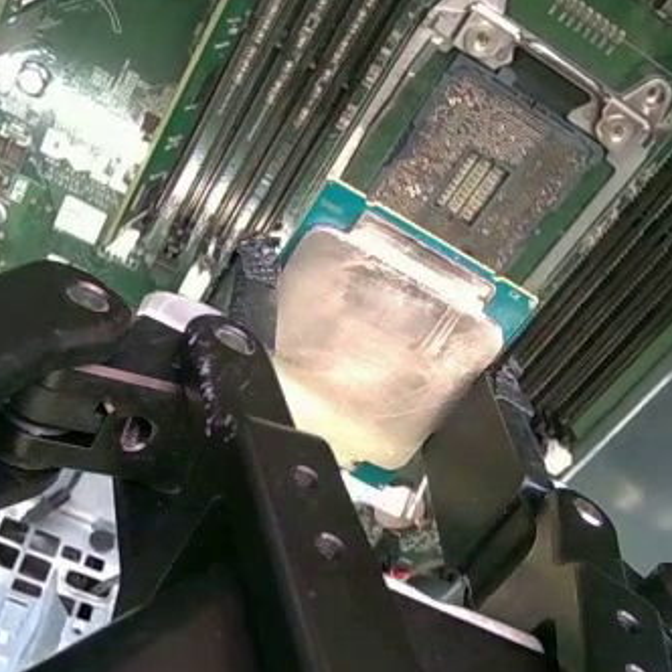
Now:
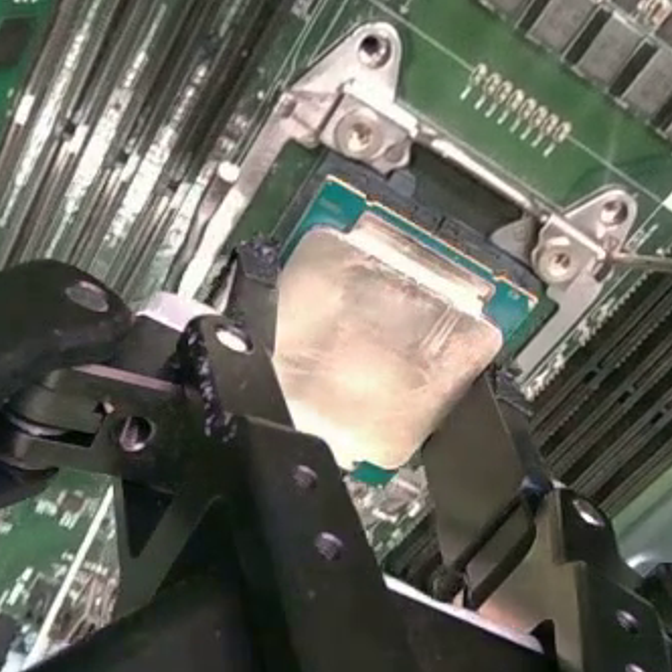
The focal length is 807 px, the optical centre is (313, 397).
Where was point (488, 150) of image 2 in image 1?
[568, 51]
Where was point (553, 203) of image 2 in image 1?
[613, 89]
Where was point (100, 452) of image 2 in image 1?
on the gripper
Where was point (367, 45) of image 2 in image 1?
out of view
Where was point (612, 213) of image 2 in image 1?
[654, 96]
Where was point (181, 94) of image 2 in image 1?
[356, 14]
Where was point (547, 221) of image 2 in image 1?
[608, 102]
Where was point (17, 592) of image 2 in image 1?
hidden
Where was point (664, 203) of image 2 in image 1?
out of view
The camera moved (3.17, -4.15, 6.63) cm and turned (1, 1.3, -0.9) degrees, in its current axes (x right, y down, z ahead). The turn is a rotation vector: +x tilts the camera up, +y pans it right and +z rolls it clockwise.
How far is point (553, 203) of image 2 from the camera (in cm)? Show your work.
Match in image 1: (613, 89)
Lens distortion: small
Without the rotation = (613, 89) rotated by (-1, -1.3, 0.9) degrees = (595, 112)
Disparity in y = 112 − 203 = -91 px
Pixels from centre = 112 − 397 = -285 px
Depth = (focal length × move down − pixels from centre × move ahead) ÷ disparity = (807 × (-4.15) − (-285) × 6.63) ÷ (-91) = (-3349.05 − (-1889.55)) ÷ (-91) = -1459.5 ÷ (-91) = 16.0 cm
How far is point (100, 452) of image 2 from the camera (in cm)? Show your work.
Match in image 1: it moves with the camera, so can't triangulate
Estimated depth ≈ 10.4 cm
